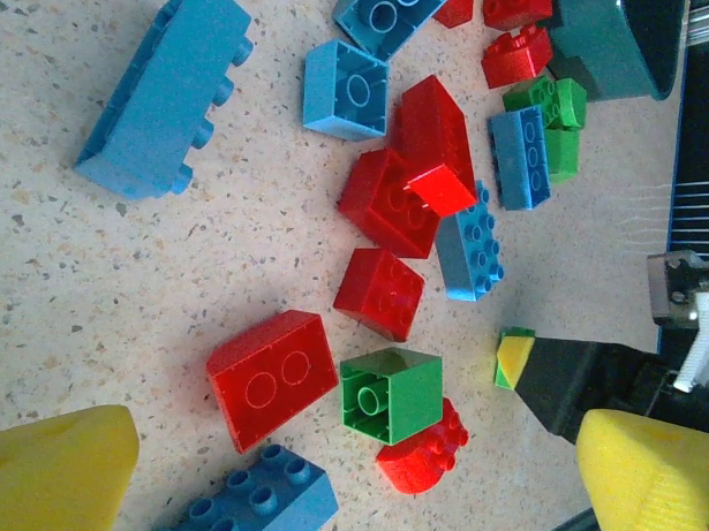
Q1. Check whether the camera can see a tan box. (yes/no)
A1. no

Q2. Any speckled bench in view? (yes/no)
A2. yes

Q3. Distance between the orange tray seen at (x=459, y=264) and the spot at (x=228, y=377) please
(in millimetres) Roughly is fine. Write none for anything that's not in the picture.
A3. none

